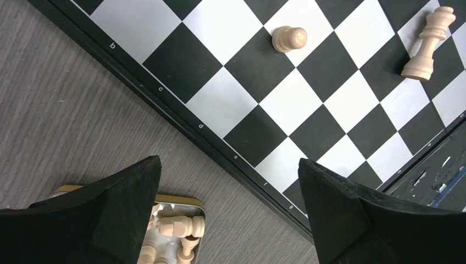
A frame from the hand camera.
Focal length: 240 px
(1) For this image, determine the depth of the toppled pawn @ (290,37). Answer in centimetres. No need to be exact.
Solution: about 14 centimetres
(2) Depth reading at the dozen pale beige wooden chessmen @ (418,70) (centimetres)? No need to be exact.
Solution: about 17 centimetres
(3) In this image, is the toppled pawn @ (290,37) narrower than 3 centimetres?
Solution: yes
